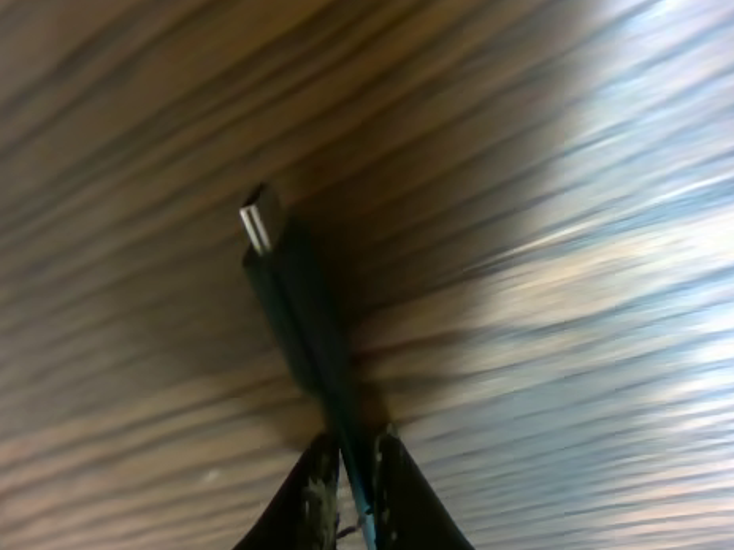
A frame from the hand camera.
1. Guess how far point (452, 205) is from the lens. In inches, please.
approx. 2.8 in
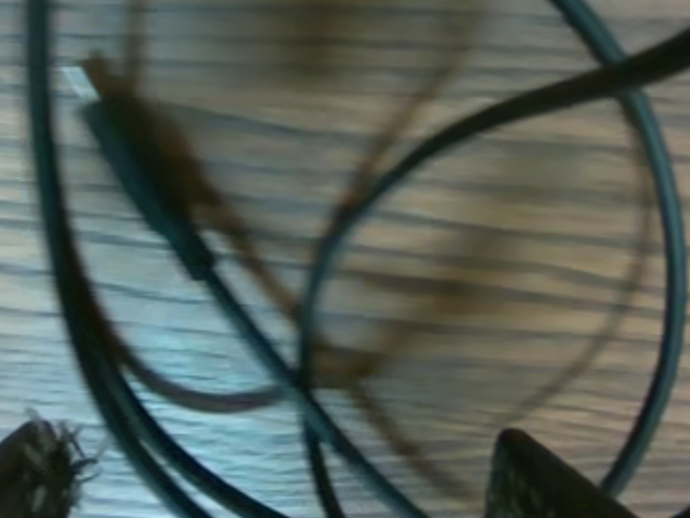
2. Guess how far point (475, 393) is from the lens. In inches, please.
approx. 6.0 in
